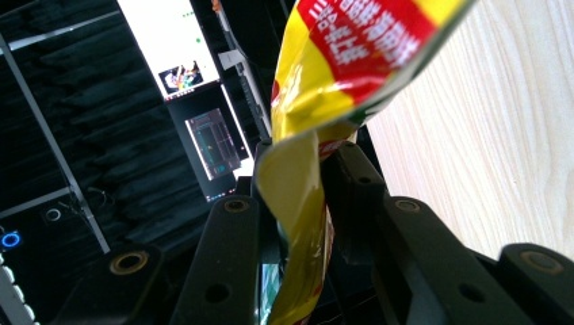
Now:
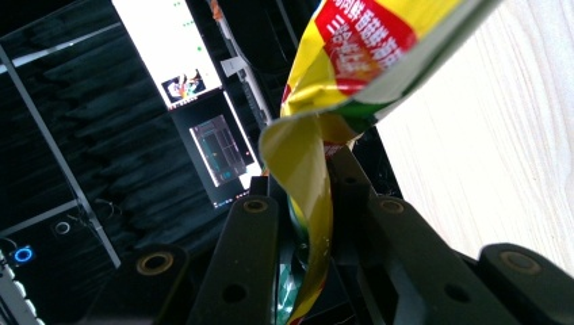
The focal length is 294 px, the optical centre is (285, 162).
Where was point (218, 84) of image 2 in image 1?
[216, 77]
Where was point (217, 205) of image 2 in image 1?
[210, 198]
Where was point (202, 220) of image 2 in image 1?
[194, 213]
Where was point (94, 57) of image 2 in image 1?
[92, 44]
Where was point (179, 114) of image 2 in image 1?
[175, 105]
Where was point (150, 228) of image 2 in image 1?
[142, 219]
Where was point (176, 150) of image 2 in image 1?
[171, 142]
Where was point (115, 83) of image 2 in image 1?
[113, 71]
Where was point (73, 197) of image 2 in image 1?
[66, 184]
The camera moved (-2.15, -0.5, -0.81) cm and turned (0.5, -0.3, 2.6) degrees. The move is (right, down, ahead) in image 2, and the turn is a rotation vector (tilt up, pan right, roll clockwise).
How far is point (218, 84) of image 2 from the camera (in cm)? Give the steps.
In image 1: (216, 77)
Lens distortion: small
Corrected for the turn = (216, 77) rotated by (-0.5, 0.3, -2.6) degrees = (214, 83)
Shift in x = 214 - 218 = -4 px, too small to triangulate
Depth by eye ~ 165.8 cm
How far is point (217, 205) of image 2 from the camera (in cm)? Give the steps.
In image 1: (210, 198)
Lens distortion: small
Corrected for the turn = (210, 198) rotated by (-0.5, 0.3, -2.6) degrees = (213, 204)
Shift in x = 213 - 217 = -4 px, too small to triangulate
Depth by eye ~ 178.9 cm
